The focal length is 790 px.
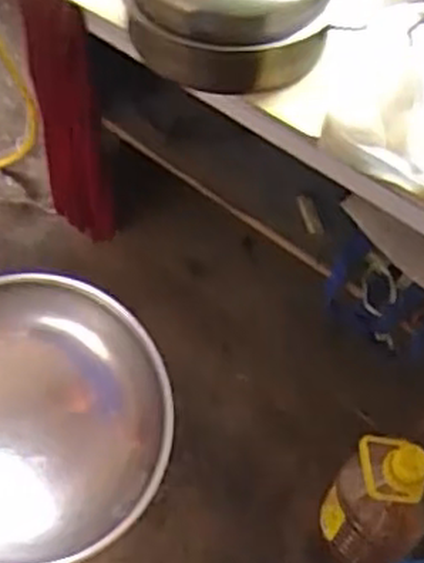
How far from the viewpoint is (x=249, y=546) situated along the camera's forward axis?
1.357 meters

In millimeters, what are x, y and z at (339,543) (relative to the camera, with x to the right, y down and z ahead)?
(202, 415, 1291)

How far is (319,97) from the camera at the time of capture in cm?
87.8

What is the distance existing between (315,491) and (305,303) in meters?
0.335

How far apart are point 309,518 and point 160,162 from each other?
0.643 metres

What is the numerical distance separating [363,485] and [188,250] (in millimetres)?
565

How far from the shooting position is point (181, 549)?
1364mm

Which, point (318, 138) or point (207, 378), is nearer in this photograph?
point (318, 138)

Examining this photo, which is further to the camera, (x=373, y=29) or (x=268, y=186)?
(x=268, y=186)

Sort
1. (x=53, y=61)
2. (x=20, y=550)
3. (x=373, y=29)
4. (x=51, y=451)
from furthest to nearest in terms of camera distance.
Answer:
(x=53, y=61) → (x=373, y=29) → (x=51, y=451) → (x=20, y=550)

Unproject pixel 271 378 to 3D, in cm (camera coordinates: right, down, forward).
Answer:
(10.9, 17.9, 148.4)

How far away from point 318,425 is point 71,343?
1.071m

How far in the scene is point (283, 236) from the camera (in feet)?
3.903

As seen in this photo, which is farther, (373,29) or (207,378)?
(207,378)

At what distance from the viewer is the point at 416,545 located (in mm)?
1234

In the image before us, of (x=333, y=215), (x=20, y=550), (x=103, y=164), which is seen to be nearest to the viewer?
(x=20, y=550)

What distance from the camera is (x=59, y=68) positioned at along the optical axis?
1.299 meters

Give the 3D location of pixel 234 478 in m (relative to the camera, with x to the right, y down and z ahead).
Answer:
(0.039, 0.344, 1.419)

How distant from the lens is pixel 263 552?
4.424ft

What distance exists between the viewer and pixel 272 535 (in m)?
1.361

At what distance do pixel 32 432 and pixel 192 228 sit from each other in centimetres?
108.5

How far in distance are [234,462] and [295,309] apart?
300 millimetres

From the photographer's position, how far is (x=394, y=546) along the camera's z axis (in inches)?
49.34
